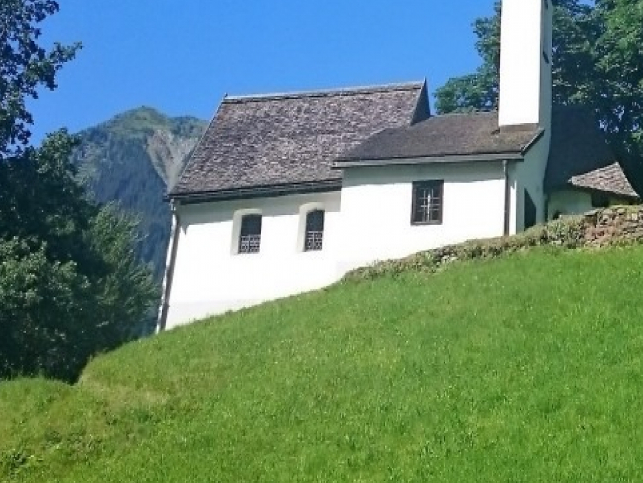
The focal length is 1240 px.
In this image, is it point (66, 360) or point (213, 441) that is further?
point (66, 360)

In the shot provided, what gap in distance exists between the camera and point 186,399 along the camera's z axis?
73.5 ft

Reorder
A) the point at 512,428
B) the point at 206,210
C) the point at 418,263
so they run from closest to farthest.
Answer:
the point at 512,428
the point at 418,263
the point at 206,210

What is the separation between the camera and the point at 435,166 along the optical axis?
108 feet

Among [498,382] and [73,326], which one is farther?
[73,326]

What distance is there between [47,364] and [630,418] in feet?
67.0

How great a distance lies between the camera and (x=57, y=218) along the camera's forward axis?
35.2m

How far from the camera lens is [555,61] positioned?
136 ft

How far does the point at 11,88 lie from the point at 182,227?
19.8 feet

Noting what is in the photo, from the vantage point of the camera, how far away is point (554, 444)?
16093 mm

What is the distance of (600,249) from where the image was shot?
27.7 metres

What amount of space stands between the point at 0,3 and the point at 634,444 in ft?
83.1

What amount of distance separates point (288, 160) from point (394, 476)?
2141 centimetres

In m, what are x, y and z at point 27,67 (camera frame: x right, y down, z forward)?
(-7.98, -4.77, 35.48)

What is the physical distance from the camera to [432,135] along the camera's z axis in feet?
113

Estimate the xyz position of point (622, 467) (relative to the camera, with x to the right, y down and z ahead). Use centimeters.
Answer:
(364, 275, 1485)

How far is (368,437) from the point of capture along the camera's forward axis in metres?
18.3

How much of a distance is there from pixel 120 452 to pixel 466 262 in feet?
38.6

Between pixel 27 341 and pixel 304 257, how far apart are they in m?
7.55

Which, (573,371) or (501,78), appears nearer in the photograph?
(573,371)

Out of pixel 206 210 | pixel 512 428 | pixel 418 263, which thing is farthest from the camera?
pixel 206 210

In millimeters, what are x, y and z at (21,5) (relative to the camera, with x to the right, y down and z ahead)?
(-8162, -6497, 35638)

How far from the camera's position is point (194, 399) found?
73.3 feet
